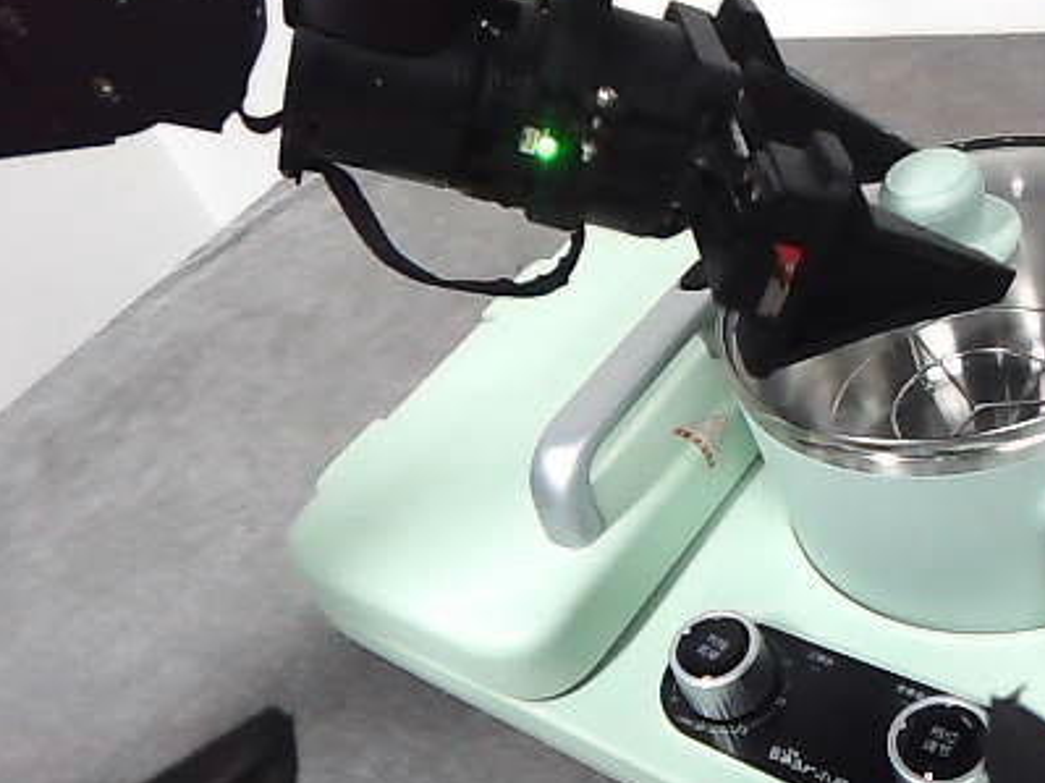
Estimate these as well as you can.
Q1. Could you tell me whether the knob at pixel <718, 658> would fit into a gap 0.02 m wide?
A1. No

